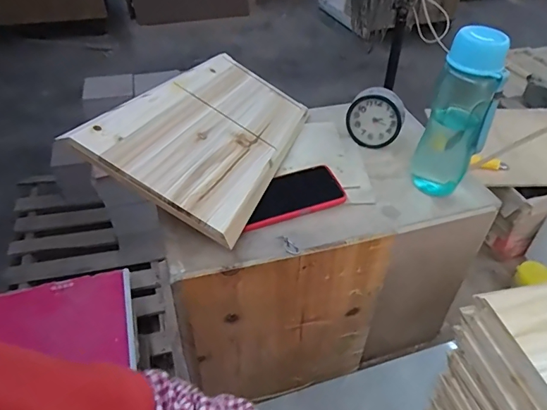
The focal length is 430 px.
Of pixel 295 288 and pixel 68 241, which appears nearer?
pixel 295 288

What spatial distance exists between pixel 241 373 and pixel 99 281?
29.82 inches

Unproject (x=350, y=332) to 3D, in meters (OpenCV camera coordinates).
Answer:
(0.129, 0.213, 0.716)

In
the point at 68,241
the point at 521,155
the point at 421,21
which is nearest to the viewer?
the point at 521,155

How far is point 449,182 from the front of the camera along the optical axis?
626mm

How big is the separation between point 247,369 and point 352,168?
1.194 feet

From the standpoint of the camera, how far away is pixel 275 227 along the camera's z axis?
0.588m

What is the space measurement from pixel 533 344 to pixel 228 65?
0.618 m

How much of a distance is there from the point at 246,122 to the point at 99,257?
1.422 m

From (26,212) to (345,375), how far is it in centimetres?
180.5

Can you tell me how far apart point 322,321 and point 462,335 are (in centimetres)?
20.2

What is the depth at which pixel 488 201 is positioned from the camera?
2.093ft

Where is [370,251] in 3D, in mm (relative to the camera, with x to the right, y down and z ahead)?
(131, 63, 576)

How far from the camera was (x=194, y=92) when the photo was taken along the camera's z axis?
66.6cm

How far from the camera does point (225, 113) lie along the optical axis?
0.664m

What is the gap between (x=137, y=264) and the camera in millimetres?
1796

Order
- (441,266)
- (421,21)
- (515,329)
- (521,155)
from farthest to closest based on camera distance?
(421,21), (521,155), (441,266), (515,329)

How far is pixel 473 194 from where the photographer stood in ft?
2.120

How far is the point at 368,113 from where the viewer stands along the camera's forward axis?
28.13 inches

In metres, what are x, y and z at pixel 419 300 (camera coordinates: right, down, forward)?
(0.259, 0.169, 0.750)

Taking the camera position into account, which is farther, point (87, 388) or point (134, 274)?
point (134, 274)

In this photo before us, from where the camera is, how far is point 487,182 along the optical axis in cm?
94.2

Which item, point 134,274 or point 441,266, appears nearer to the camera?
point 441,266
